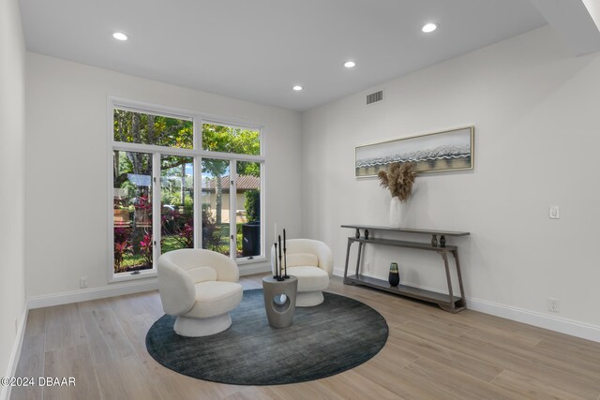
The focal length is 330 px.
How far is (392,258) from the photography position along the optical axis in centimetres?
469

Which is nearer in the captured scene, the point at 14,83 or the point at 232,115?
the point at 14,83

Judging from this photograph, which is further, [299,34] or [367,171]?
[367,171]

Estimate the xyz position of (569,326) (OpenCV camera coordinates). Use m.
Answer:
(2.56, 1.20, 3.09)

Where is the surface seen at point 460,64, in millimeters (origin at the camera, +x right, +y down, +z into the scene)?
(1943, -1643, 3943)

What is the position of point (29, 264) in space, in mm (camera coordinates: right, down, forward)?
(-3144, 752, 3793)

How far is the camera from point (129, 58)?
3.96 m

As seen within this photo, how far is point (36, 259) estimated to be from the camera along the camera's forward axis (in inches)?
151

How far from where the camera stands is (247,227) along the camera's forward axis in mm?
5766

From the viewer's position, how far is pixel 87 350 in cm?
278

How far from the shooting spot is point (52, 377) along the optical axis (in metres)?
2.37

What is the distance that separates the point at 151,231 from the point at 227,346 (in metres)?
2.58

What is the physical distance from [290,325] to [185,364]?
1100mm

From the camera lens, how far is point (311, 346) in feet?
9.33

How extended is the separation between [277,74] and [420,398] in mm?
3974

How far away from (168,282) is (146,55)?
107 inches

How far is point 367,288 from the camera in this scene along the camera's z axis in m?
4.66

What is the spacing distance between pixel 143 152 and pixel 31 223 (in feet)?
5.14

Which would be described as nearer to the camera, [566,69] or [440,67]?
[566,69]

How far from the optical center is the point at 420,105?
4.36 m

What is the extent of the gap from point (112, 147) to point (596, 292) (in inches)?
221

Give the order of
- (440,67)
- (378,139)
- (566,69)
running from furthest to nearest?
(378,139) > (440,67) > (566,69)

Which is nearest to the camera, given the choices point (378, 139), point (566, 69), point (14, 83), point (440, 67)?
point (14, 83)
